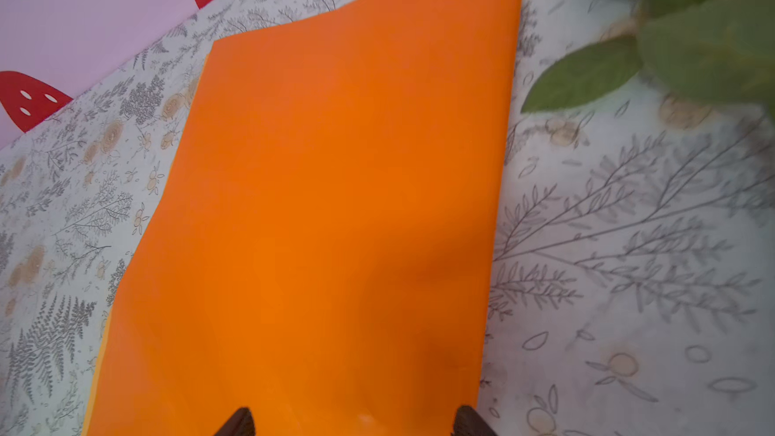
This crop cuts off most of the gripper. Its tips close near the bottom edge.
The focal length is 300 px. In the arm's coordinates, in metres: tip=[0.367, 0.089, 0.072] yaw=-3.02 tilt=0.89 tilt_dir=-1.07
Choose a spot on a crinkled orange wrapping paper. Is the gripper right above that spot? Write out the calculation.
Crinkled orange wrapping paper: at (305, 287)
Going straight down, the gripper lands at: (397, 407)
Offset right in the picture ~ -0.051 m
Offset up in the picture ~ 0.058 m
Picture right, in the arm's axes = (cos(yaw), sin(yaw)) = (cos(-3.02), sin(-3.02)) = (-0.993, -0.121)
Picture up, in the arm's axes = (-sin(yaw), cos(yaw)) = (0.121, -0.993)
Move = offset right * picture right + offset up * picture up = -0.051 * (-0.993, -0.121) + 0.058 * (0.121, -0.993) = (0.058, -0.051) m
New position = tip + move = (0.367, 0.089) + (0.058, -0.051) = (0.425, 0.038) m
Distance to move = sqrt(0.058**2 + (-0.051)**2) = 0.077 m
Lined up (within 0.02 m)? 0.077 >= 0.02, so no
